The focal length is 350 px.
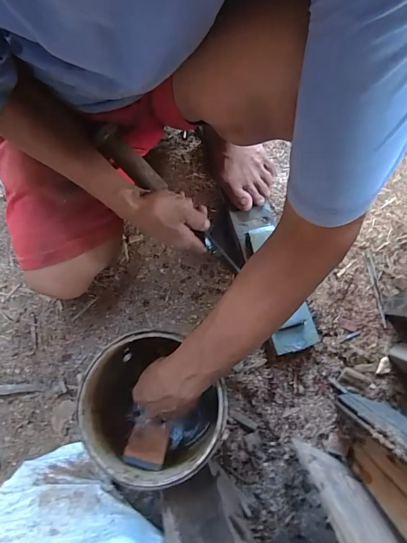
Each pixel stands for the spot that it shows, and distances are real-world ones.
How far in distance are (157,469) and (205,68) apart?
17.56 inches

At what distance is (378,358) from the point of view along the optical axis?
0.605 m

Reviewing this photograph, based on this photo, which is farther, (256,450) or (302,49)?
(256,450)

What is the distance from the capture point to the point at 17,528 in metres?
0.429

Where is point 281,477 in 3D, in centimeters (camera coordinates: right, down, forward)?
(12.8, 34.0, 57.8)

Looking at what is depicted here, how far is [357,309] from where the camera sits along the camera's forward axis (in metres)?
0.625

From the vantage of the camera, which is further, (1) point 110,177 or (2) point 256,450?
(2) point 256,450

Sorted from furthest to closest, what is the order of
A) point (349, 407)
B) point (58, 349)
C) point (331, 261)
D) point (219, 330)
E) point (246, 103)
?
point (58, 349)
point (349, 407)
point (219, 330)
point (331, 261)
point (246, 103)

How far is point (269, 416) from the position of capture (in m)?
0.594

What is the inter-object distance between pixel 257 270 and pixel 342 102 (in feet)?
0.546

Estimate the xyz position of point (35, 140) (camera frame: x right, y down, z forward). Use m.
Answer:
(-0.198, -0.155, 0.412)

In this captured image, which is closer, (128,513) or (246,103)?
(246,103)

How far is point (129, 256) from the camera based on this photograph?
648 mm

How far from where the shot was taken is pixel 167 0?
8.81 inches

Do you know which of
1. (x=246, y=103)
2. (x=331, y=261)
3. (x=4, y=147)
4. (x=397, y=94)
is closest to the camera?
(x=397, y=94)

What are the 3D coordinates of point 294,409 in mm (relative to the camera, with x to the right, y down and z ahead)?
(155, 234, 596)

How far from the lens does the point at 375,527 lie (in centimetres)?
43.1

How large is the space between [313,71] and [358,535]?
18.89 inches

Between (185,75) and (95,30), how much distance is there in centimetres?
8.9

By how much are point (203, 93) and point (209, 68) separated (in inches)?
1.35

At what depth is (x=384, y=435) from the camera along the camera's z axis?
1.481ft

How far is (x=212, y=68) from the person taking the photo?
0.933ft

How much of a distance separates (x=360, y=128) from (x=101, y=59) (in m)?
0.227
